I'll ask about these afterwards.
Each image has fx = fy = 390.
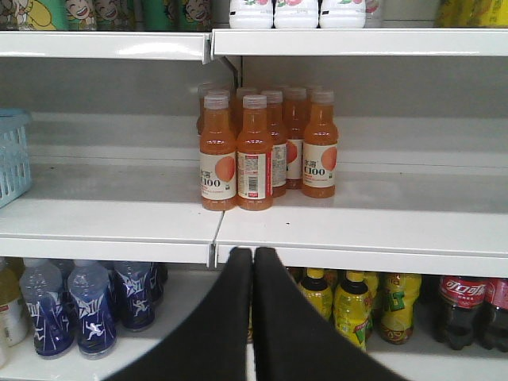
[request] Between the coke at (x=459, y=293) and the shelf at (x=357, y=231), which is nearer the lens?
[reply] shelf
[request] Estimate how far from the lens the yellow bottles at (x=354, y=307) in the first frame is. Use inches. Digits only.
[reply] 27
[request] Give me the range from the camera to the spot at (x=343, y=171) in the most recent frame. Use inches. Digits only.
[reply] 35
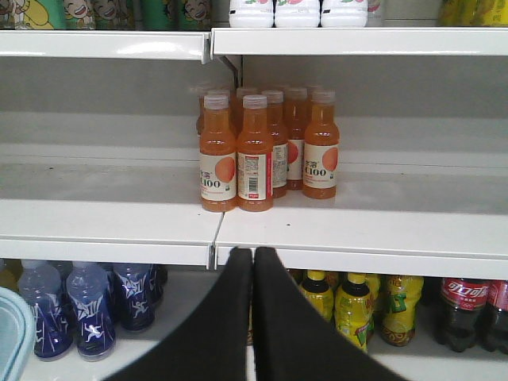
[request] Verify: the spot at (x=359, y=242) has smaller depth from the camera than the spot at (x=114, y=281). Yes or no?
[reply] Yes
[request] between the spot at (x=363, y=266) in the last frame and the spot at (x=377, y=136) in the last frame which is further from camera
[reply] spot at (x=377, y=136) in the last frame
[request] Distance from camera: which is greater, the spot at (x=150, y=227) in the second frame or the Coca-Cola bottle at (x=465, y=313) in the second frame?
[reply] Coca-Cola bottle at (x=465, y=313) in the second frame
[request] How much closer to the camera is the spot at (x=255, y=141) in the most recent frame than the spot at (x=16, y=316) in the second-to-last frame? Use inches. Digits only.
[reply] 5
